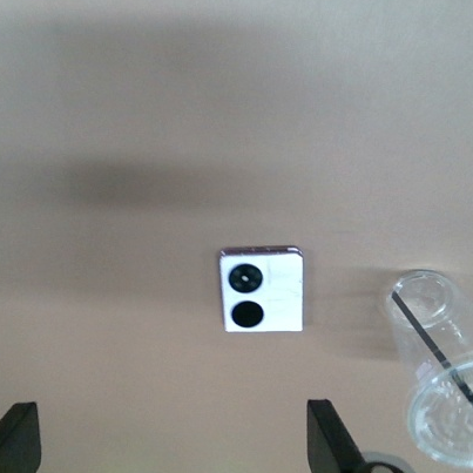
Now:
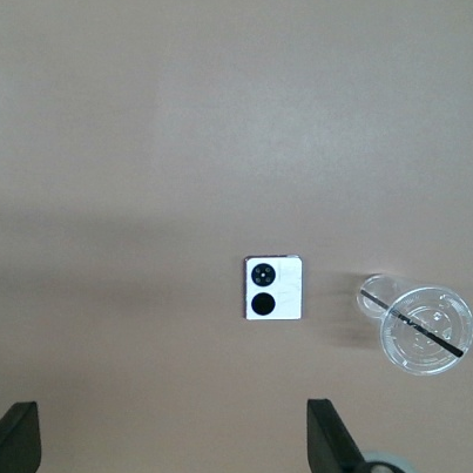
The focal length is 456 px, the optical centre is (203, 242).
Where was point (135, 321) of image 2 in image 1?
[82, 331]
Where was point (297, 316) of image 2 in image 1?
[296, 327]
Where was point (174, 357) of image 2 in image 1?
[138, 370]
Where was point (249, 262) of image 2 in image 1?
[224, 262]
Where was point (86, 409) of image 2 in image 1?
[45, 419]
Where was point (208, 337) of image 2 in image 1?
[178, 348]
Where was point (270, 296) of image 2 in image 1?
[257, 304]
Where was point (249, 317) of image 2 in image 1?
[229, 329]
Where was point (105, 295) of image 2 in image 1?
[37, 302]
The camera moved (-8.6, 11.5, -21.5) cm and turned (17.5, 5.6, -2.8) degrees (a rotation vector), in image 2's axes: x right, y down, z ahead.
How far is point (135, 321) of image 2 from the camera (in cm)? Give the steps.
Same point in image 1: (82, 331)
Lens distortion: small
Without the rotation = (82, 331) rotated by (-17.5, -5.6, 2.8) degrees = (6, 488)
Shift in y = 488 - 321 = 167 px
Pixels from centre = 488 - 242 = 246 px
Depth = (focal length · move down - pixels from centre · move ahead) / shift = (456 · 11.5 - 246 · (-21.5)) / 167 = (5244 - (-5289)) / 167 = 10533 / 167 = 63.1 cm
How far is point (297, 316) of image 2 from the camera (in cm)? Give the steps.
Same point in image 1: (296, 327)
Lens distortion: small
Without the rotation = (296, 327) rotated by (-17.5, -5.6, 2.8) degrees = (250, 486)
Shift in y = 486 - 316 = 170 px
Pixels from centre = 486 - 242 = 244 px
Depth = (focal length · move down - pixels from centre · move ahead) / shift = (456 · 11.5 - 244 · (-21.5)) / 170 = (5244 - (-5246)) / 170 = 10490 / 170 = 61.7 cm
